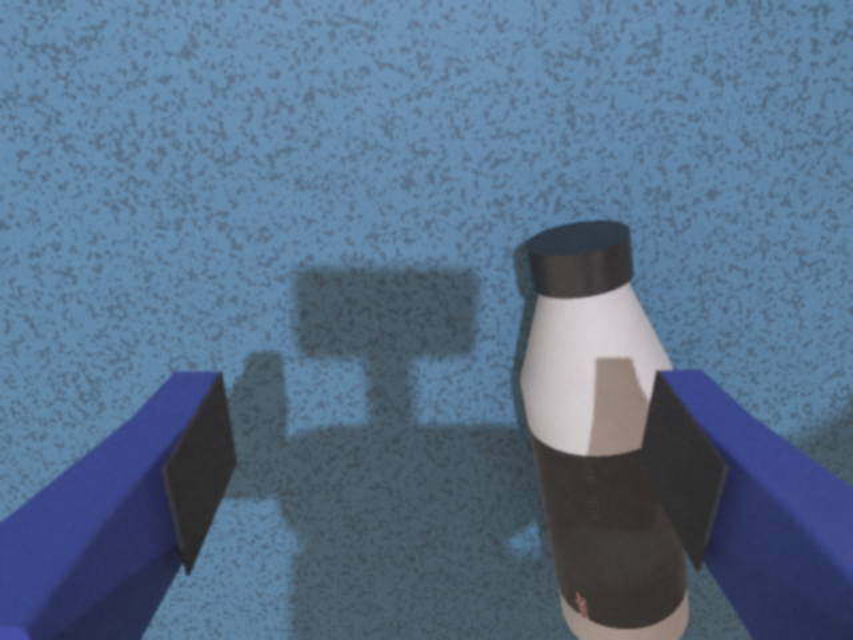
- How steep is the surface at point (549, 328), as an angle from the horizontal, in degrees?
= 62
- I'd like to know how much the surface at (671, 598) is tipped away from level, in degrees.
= 29
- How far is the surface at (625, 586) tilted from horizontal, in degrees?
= 11
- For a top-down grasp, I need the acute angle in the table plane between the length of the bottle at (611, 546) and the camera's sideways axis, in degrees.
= 77
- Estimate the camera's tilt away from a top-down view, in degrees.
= 23
